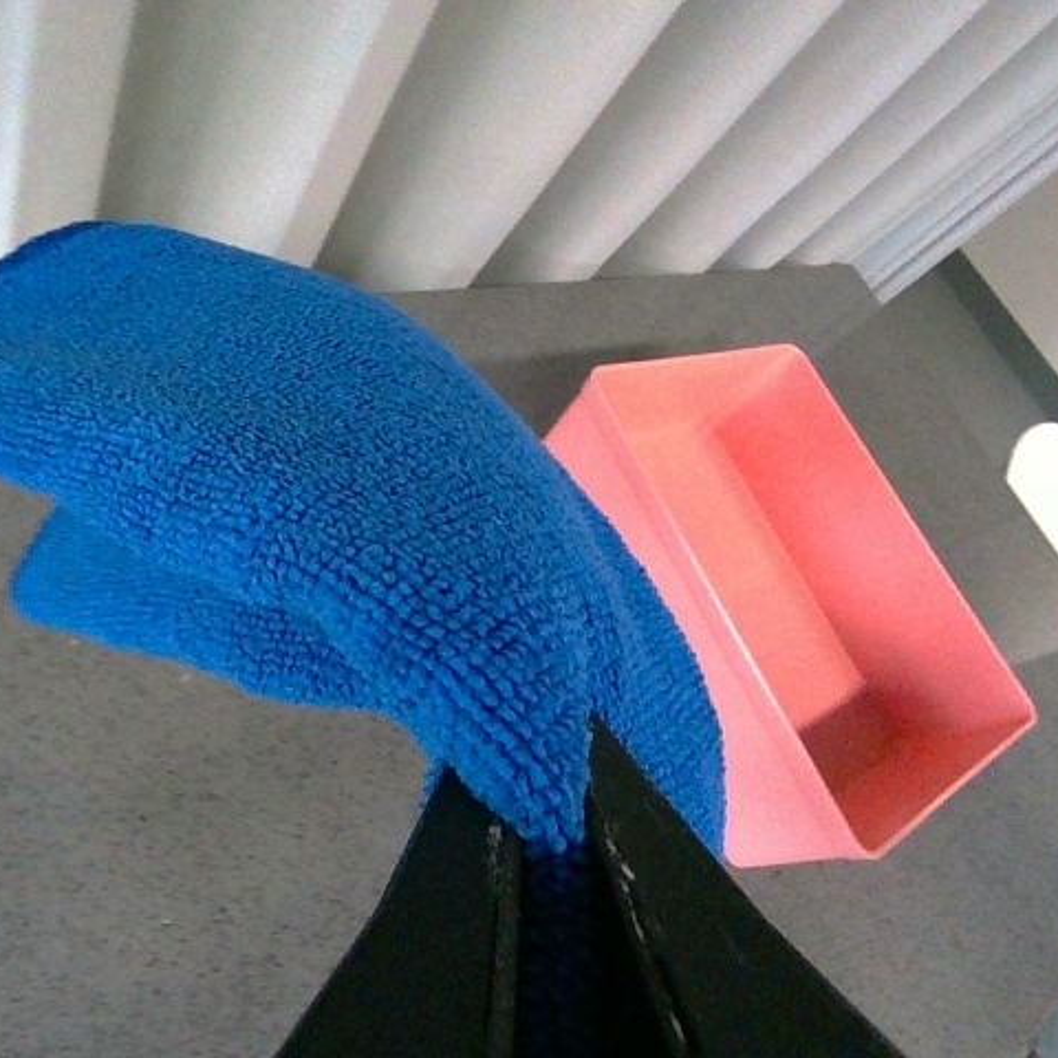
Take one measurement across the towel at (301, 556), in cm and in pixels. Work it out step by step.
Real span ≈ 6.7 cm
Edge pixels: (244, 684), (409, 321)
Span in pixels = √((409 - 244)² + (684 - 321)²) = 399 px
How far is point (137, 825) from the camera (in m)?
0.404
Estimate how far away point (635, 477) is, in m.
0.518
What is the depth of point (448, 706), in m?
0.083
